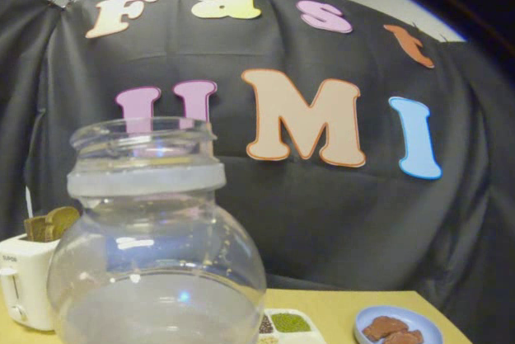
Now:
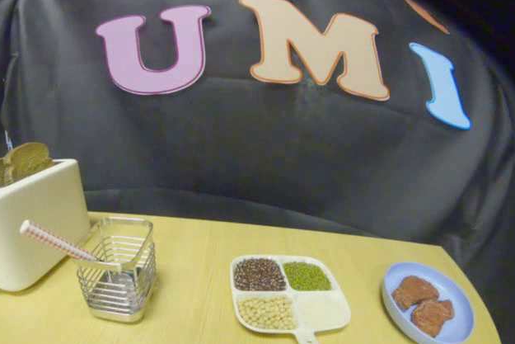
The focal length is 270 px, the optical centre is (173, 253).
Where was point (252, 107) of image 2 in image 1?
[247, 182]
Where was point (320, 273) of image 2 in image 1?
[301, 320]
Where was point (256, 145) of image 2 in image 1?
[249, 217]
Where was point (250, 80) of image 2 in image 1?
[246, 158]
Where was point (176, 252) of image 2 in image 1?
hidden
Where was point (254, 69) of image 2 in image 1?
[249, 148]
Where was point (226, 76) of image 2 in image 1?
[226, 154]
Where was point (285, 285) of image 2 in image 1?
[272, 329]
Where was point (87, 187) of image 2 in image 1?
hidden
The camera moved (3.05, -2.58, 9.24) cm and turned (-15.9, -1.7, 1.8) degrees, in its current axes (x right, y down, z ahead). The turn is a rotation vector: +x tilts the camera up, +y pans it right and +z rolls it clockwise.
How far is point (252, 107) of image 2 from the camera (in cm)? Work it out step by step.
Same point in image 1: (247, 182)
Lens distortion: too large to triangulate
Depth ~ 49.7 cm
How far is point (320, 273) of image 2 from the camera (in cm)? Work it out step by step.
Same point in image 1: (301, 320)
Lens distortion: too large to triangulate
Depth ~ 34.8 cm
